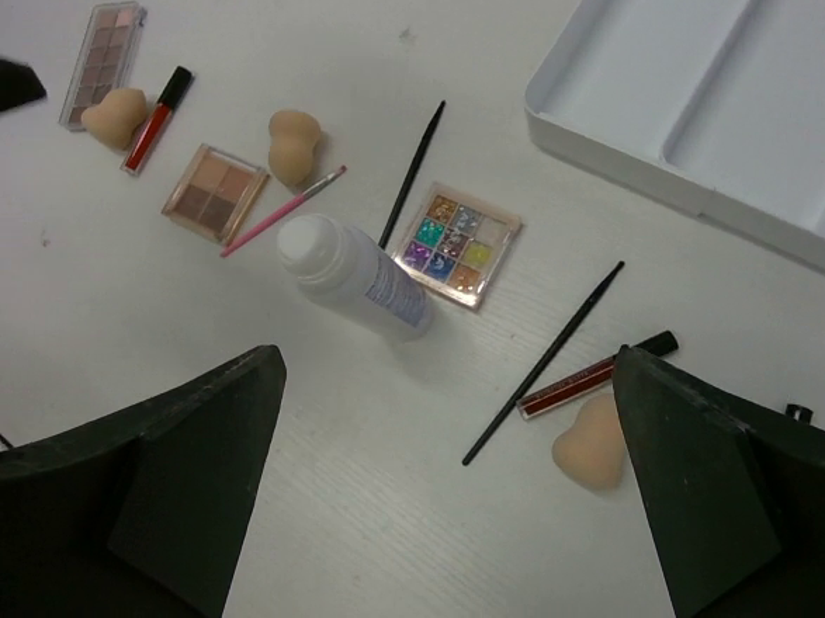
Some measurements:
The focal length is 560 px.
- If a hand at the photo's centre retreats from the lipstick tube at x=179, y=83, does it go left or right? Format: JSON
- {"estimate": "right"}
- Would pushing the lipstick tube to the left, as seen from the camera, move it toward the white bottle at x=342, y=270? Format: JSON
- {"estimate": "no"}
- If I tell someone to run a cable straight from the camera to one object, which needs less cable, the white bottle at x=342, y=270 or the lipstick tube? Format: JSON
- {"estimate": "the white bottle"}
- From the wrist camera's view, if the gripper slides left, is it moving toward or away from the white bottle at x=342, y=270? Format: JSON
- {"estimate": "toward"}
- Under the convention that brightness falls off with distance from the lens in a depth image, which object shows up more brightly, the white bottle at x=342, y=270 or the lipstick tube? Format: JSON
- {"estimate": "the white bottle"}
